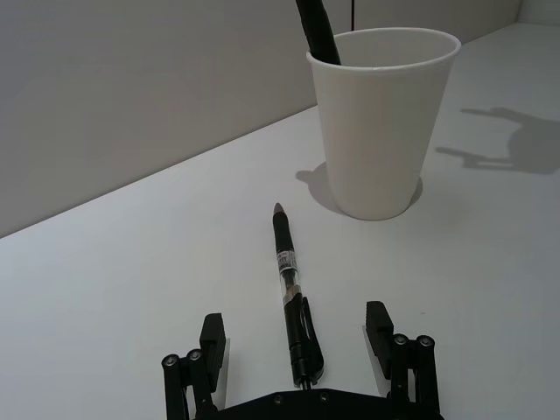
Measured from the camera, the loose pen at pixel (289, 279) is 20.8 centimetres away.
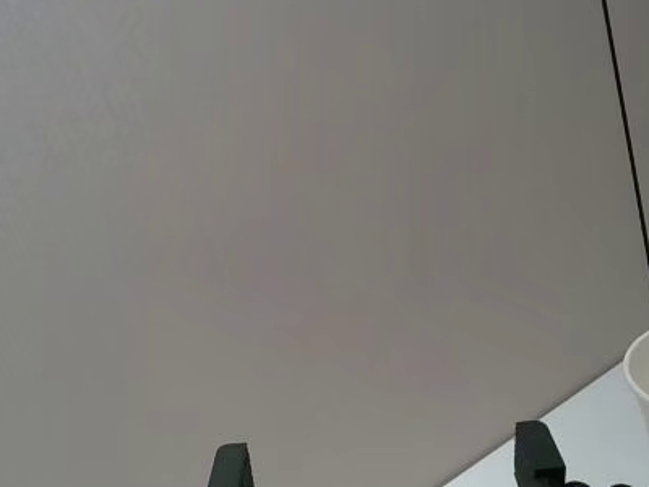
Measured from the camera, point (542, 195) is 41.2 centimetres away.
